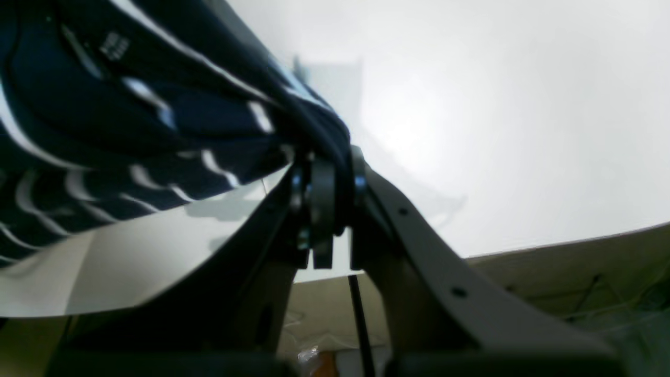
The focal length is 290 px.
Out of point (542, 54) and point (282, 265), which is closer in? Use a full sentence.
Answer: The nearer to the camera, of point (542, 54) and point (282, 265), is point (282, 265).
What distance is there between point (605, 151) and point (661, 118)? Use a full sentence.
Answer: Point (605, 151) and point (661, 118) are 3.7 cm apart.
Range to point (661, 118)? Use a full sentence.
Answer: Point (661, 118) appears at a camera distance of 18.5 cm.
